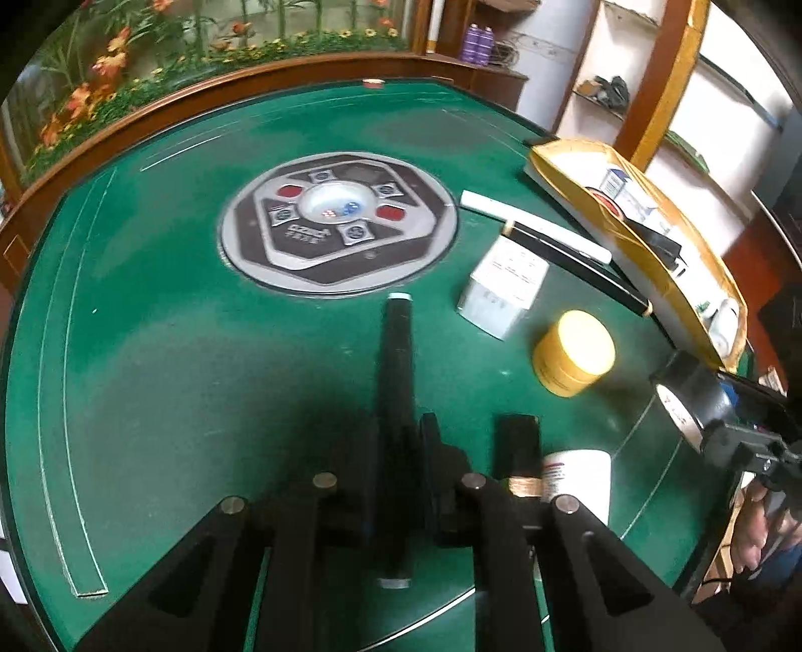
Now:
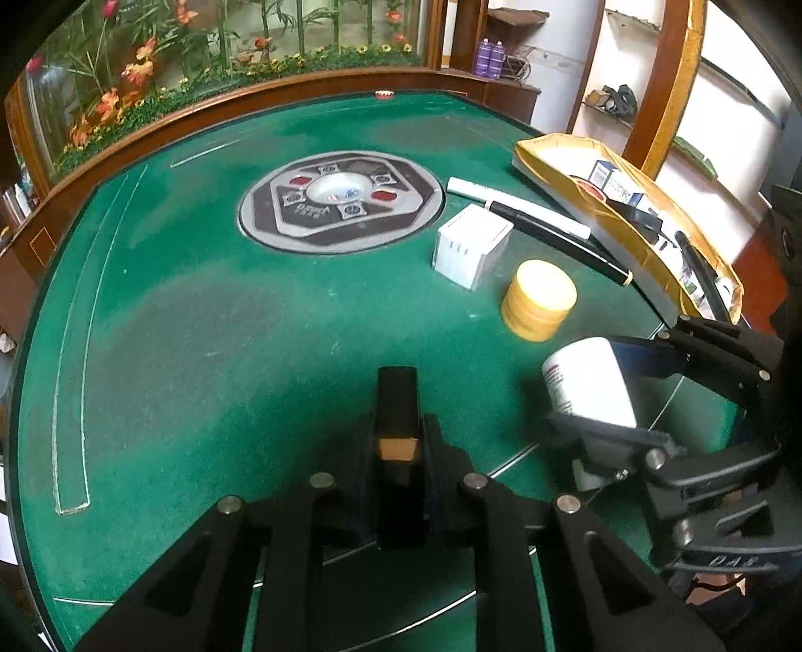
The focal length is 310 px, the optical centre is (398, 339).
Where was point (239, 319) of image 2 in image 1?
[237, 387]
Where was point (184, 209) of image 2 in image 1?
[157, 228]
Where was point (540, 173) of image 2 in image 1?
[558, 186]
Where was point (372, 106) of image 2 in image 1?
[361, 97]
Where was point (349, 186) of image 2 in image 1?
[348, 198]
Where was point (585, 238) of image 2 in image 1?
[606, 264]
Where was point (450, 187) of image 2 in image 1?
[463, 201]
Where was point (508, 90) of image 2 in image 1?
[495, 76]
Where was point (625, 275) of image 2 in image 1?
[645, 306]
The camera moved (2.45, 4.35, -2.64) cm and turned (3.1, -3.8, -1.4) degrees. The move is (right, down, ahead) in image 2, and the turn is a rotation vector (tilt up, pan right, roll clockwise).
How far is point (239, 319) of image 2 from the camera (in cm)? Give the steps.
Match in image 1: (237, 387)
Lens distortion: too large to triangulate
Estimated depth ≈ 17.5 cm
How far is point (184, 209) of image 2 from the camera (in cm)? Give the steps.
Match in image 1: (157, 228)
Lens distortion: too large to triangulate
Estimated depth ≈ 24.9 cm
